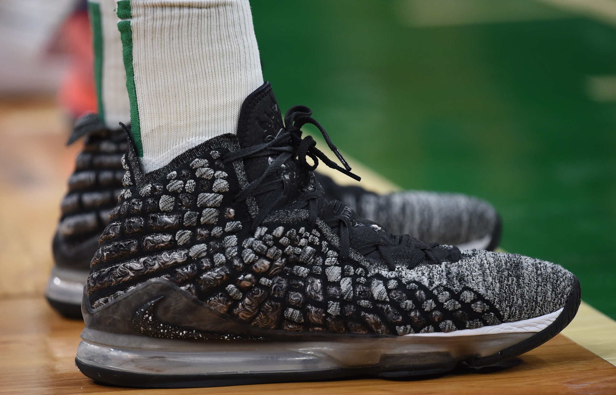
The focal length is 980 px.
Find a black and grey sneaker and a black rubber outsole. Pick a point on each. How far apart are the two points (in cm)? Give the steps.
Black and grey sneaker: at (290, 275), depth: about 62.6 cm
Black rubber outsole: at (326, 374), depth: about 63.2 cm
Difference in the image plane: about 6.9 cm
Depth difference = 63.2 - 62.6 = 0.6 cm
Distance = sqrt(difference in the image plane^2 + depth difference^2) = sqrt(6.9^2 + 0.6^2) = 6.9 cm
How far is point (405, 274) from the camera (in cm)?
63.1
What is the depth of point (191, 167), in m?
0.622
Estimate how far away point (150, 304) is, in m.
0.620
